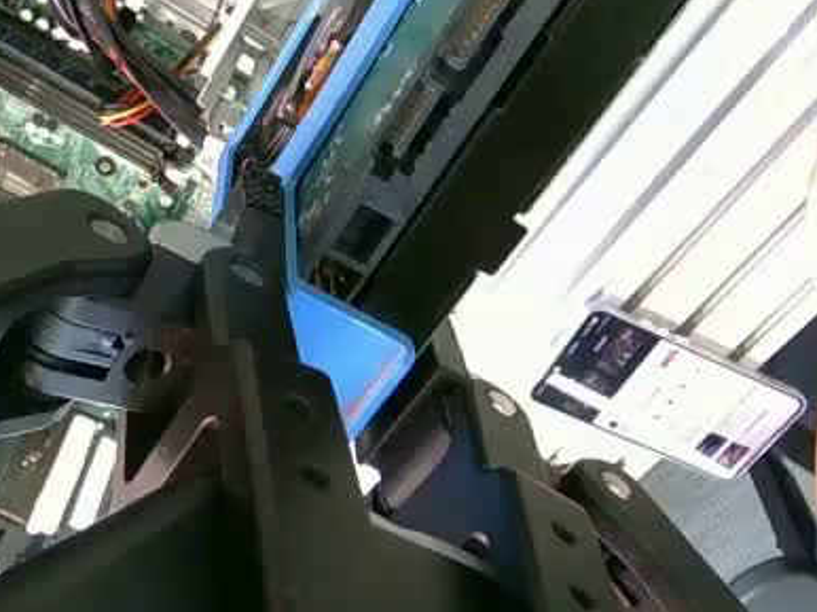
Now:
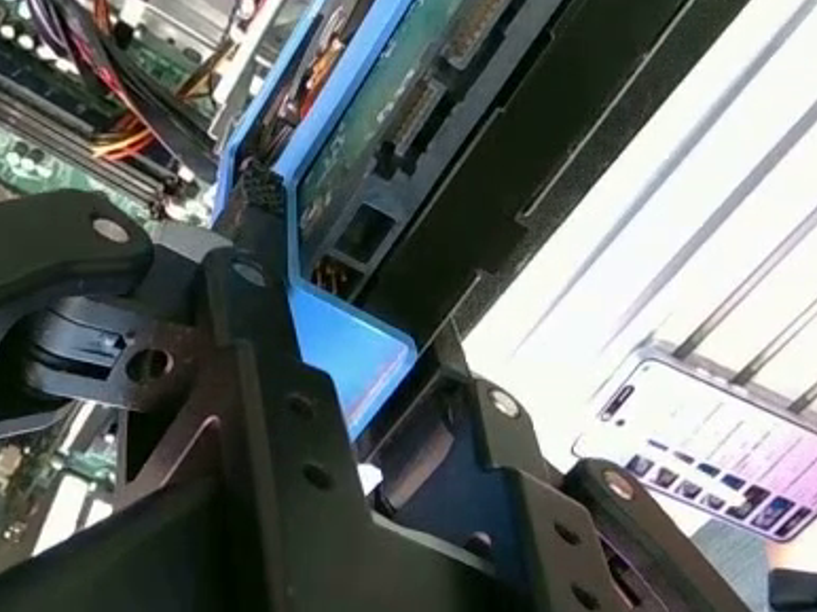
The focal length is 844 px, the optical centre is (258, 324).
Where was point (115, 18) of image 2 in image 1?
[120, 3]
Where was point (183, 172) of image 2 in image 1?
[180, 139]
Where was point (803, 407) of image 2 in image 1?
[741, 355]
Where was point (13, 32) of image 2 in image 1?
[31, 16]
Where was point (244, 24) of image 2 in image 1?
[230, 8]
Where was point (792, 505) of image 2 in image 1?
[736, 445]
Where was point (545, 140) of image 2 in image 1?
moved
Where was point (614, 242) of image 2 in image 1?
[567, 204]
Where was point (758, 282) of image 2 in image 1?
[697, 241]
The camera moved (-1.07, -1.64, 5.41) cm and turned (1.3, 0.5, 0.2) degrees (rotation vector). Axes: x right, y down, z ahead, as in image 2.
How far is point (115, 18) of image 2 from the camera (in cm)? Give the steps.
Same point in image 1: (120, 3)
Lens distortion: small
With the camera's turn undone = (120, 3) rotated by (-1.3, -0.5, -0.2) degrees = (113, 25)
Shift in y = 25 - 18 = 7 px, too small to triangulate
Depth by eye ≈ 33.9 cm
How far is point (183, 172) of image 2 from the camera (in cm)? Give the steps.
Same point in image 1: (180, 139)
Lens distortion: small
With the camera's turn undone = (180, 139) rotated by (-1.3, -0.5, -0.2) degrees = (172, 159)
Shift in y = 159 - 172 = -13 px
Pixels from centre = 159 - 324 = -165 px
Depth = (focal length · move down - pixels from centre · move ahead) / shift = (844 · (-1.64) - (-165) · 5.41) / (-13) = (-1384.16 - (-892.65)) / (-13) = -491.51 / (-13) = 37.8 cm
